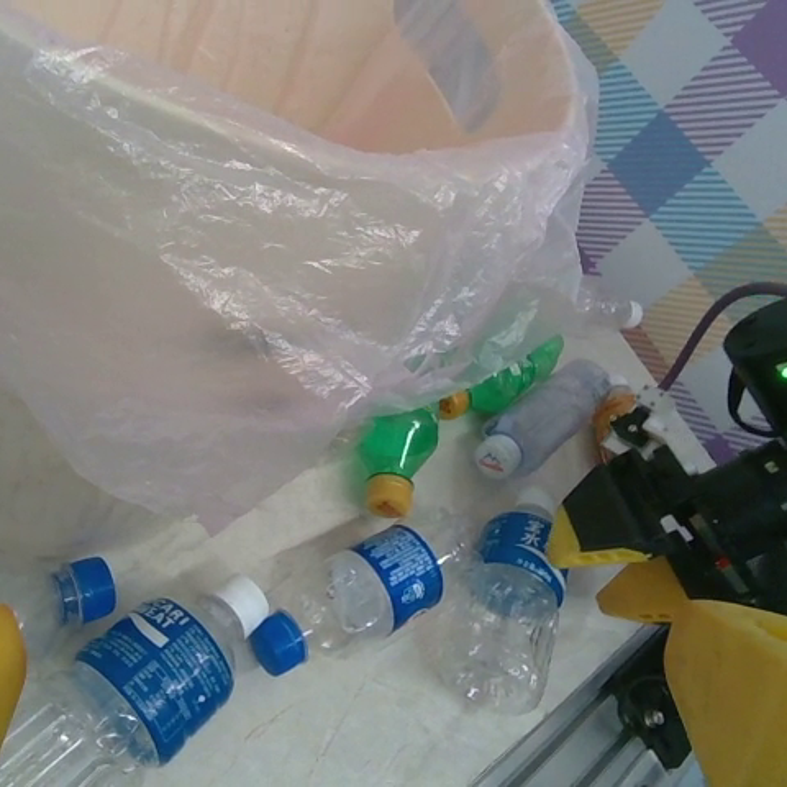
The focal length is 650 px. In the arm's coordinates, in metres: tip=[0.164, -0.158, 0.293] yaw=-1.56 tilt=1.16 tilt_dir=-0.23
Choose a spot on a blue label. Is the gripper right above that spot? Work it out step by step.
Blue label: pixel (159, 656)
Spot straight below the gripper: below the picture
Gap right in the picture ≈ 0.023 m
Gap up in the picture ≈ 0.051 m
Picture right, in the arm's axes = (cos(yaw), sin(yaw)) = (cos(-1.56), sin(-1.56)) = (0.011, -1.000)
Picture up, in the arm's axes = (-sin(yaw), cos(yaw)) = (1.000, 0.011)
Move = gap right × picture right + gap up × picture up = 0.023 × (0.011, -1.000) + 0.051 × (1.000, 0.011) = (0.051, -0.022) m
New position = tip + move = (0.164, -0.158) + (0.051, -0.022) = (0.215, -0.180) m
Distance to move = √(0.051² + (-0.022)²) = 0.056 m
Lined up (within 0.02 m)? 0.056 ≥ 0.02, so no
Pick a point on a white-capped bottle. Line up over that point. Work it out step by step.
White-capped bottle: pixel (109, 717)
Spot straight below the gripper: below the picture
Gap right in the picture ≈ 0.007 m
Gap up in the picture ≈ 0.027 m
Picture right, in the arm's axes = (cos(yaw), sin(yaw)) = (cos(-1.56), sin(-1.56)) = (0.011, -1.000)
Picture up, in the arm's axes = (-sin(yaw), cos(yaw)) = (1.000, 0.011)
Move = gap right × picture right + gap up × picture up = 0.007 × (0.011, -1.000) + 0.027 × (1.000, 0.011) = (0.027, -0.007) m
New position = tip + move = (0.164, -0.158) + (0.027, -0.007) = (0.191, -0.165) m
Distance to move = √(0.027² + (-0.007)²) = 0.028 m
Lined up to begin with (within 0.02 m)? 0.028 ≥ 0.02, so no
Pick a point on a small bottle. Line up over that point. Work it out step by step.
Small bottle: pixel (523, 435)
Spot straight below the gripper: below the picture
Gap right in the picture ≈ 0.287 m
Gap up in the picture ≈ 0.254 m
Picture right, in the arm's axes = (cos(yaw), sin(yaw)) = (cos(-1.56), sin(-1.56)) = (0.011, -1.000)
Picture up, in the arm's axes = (-sin(yaw), cos(yaw)) = (1.000, 0.011)
Move = gap right × picture right + gap up × picture up = 0.287 × (0.011, -1.000) + 0.254 × (1.000, 0.011) = (0.257, -0.284) m
New position = tip + move = (0.164, -0.158) + (0.257, -0.284) = (0.421, -0.442) m
Distance to move = √(0.257² + (-0.284)²) = 0.383 m
Lined up to begin with (within 0.02 m)? 0.383 ≥ 0.02, so no
